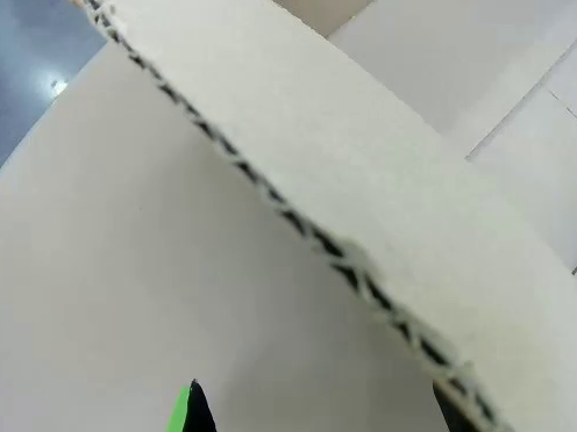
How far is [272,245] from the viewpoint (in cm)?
25.6

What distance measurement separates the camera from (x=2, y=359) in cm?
28.7

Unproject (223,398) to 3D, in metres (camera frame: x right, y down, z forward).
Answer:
(-0.040, 0.115, 0.246)

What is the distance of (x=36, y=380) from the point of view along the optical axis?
0.276m

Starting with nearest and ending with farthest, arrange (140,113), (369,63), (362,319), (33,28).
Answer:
(362,319) → (369,63) → (140,113) → (33,28)

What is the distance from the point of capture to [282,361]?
24.3 centimetres

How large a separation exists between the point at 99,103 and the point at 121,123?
0.032 m

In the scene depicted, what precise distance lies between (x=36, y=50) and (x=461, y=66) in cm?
189.6

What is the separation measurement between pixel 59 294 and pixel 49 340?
0.128ft

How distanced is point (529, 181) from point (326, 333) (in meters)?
0.156

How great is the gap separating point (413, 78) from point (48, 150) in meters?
0.286

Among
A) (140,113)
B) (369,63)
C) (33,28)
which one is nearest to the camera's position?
(369,63)

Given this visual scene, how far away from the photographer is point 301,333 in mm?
244

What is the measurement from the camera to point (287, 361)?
242 mm

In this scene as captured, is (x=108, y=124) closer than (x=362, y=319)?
No

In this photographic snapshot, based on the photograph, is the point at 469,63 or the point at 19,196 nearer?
the point at 469,63

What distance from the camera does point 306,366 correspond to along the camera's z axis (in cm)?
24.0

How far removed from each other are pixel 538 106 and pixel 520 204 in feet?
0.228

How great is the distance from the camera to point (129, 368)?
0.859ft

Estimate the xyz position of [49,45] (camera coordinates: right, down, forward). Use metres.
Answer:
(-1.029, -0.757, 1.526)

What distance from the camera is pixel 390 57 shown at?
0.262 meters

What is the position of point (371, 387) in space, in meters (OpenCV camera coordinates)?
(0.050, 0.100, 0.230)

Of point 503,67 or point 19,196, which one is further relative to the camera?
point 19,196
